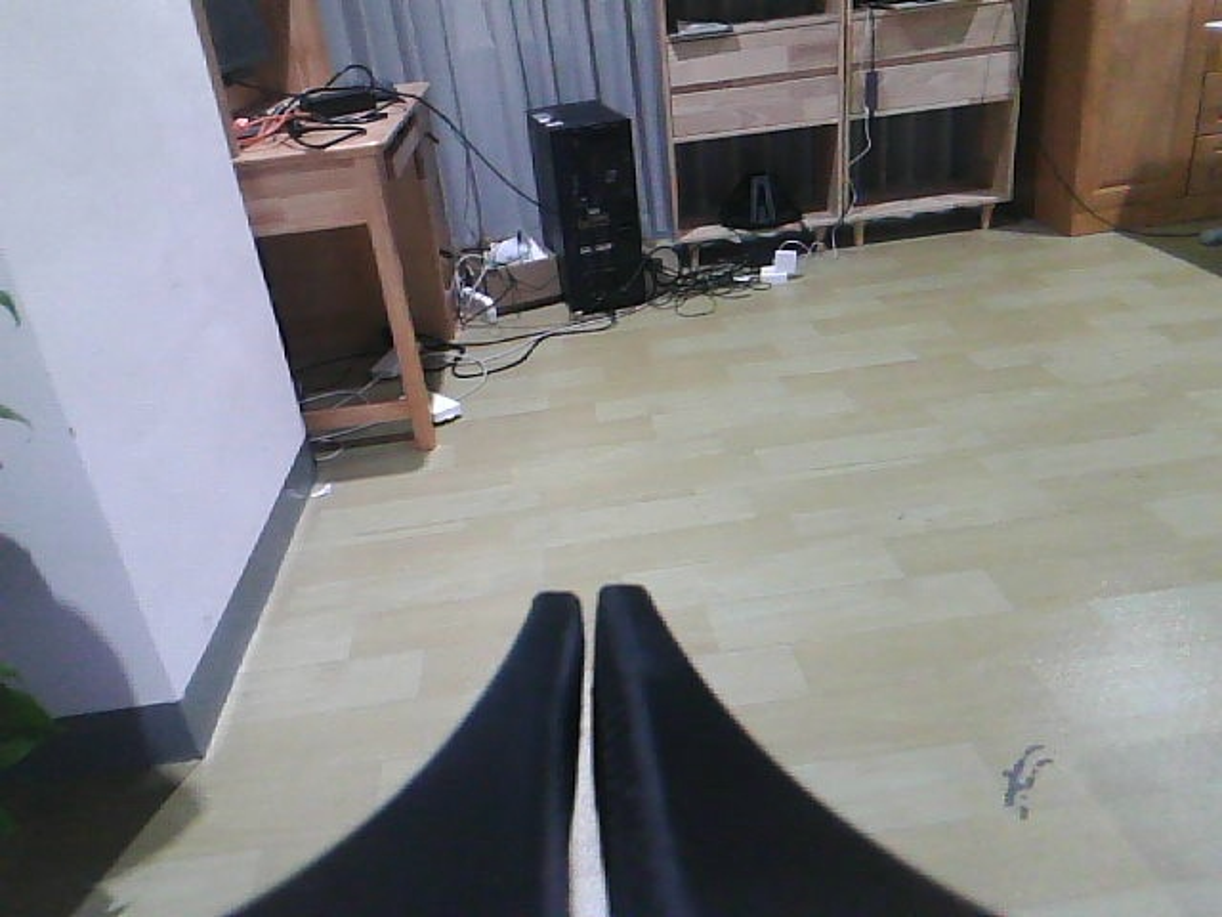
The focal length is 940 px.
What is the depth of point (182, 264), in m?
1.60
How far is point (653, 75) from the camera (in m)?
3.43
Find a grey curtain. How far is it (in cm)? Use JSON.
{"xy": [495, 60], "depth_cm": 335.8}
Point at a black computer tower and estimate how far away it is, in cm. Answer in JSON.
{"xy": [583, 201], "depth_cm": 287.6}
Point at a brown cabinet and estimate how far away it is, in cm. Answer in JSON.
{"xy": [1127, 106], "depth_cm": 302.7}
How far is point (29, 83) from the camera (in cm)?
118.6
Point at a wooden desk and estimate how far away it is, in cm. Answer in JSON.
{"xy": [335, 182], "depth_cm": 200.3}
